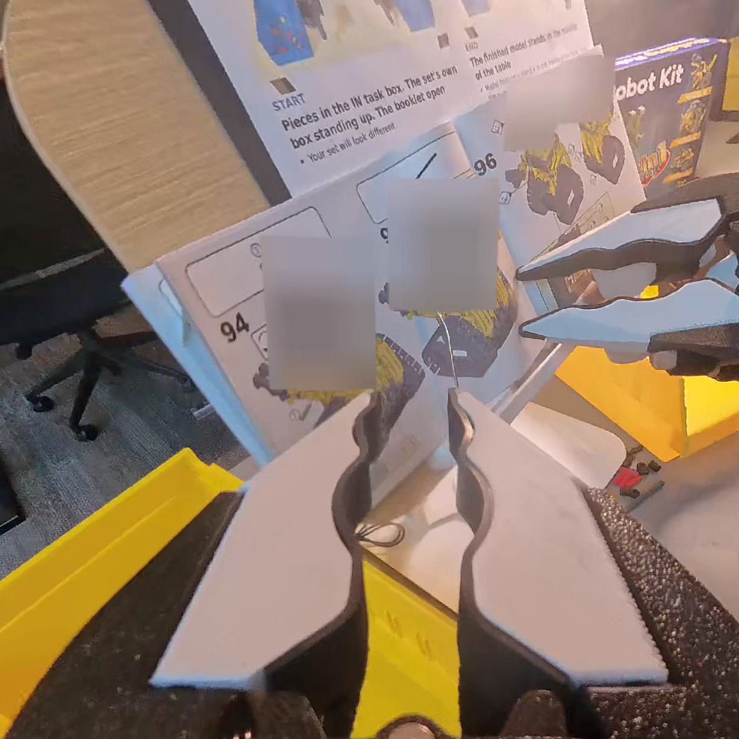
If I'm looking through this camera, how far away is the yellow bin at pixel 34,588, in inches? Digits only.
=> 13.1
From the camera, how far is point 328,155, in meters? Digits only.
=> 0.230
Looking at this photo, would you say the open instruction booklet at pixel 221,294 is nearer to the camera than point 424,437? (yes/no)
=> Yes.
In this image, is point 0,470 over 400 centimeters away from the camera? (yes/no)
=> No.
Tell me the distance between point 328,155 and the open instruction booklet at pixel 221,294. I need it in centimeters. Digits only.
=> 8.6
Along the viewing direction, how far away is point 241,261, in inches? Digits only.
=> 7.7
